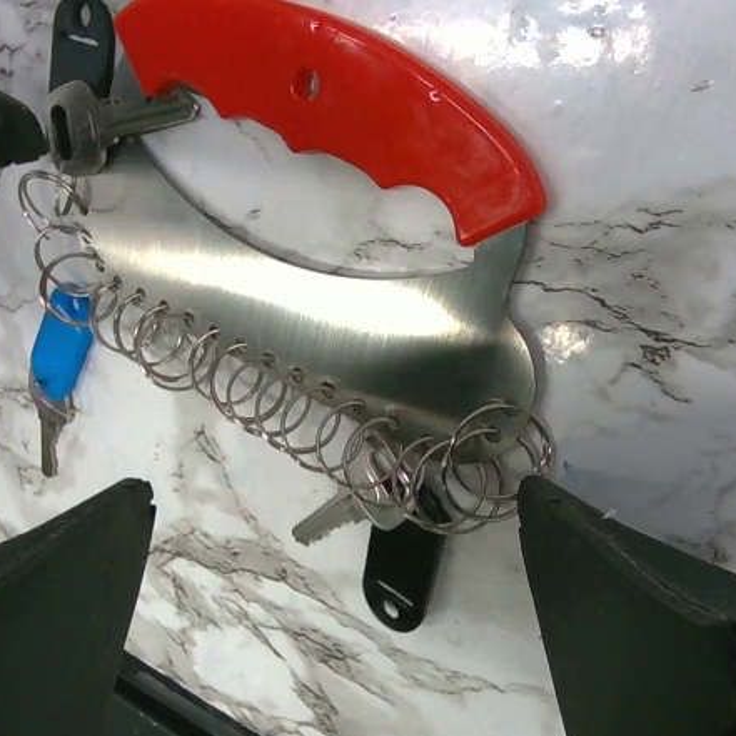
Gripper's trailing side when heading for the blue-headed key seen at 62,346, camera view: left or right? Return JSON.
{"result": "right"}
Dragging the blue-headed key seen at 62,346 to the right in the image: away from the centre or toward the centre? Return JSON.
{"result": "toward the centre"}
